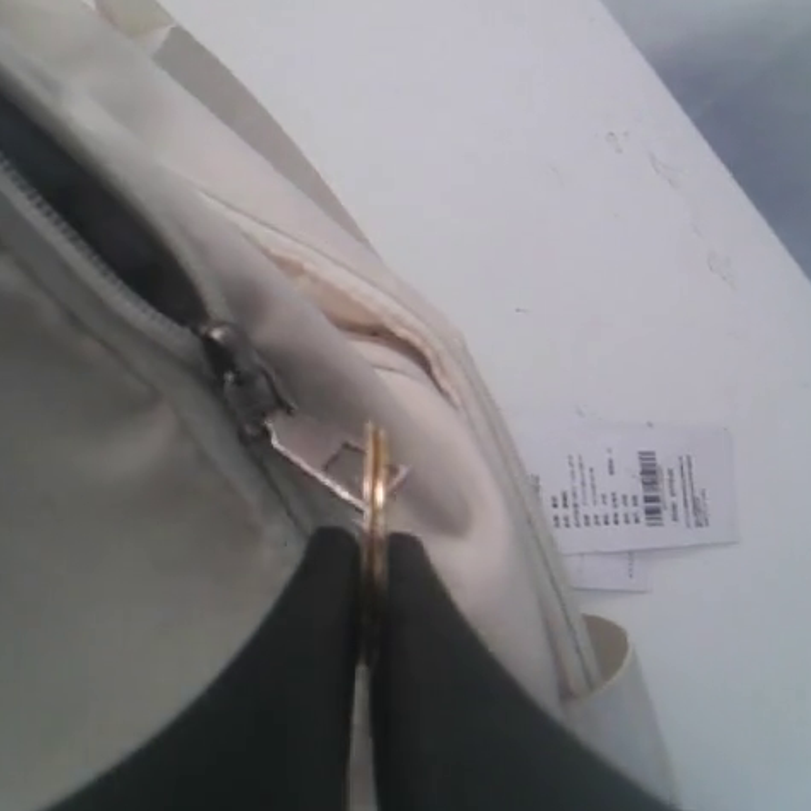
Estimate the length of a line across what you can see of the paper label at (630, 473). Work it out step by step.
Real span ~ 4.9 cm
Edges: (627, 425), (635, 551)
Apparent span = sqrt((635 - 627)**2 + (551 - 425)**2) = 126 px
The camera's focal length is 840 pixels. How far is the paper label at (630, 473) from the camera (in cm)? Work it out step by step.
Depth = focal length * real span / apparent span = 840 * 4.9 / 126 = 32.7 cm
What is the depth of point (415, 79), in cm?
33.8
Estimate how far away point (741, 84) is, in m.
0.42
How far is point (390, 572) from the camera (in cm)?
10.2
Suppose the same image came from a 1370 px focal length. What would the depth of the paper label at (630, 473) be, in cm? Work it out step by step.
Depth = focal length * real span / apparent span = 1370 * 4.9 / 126 = 53.3 cm
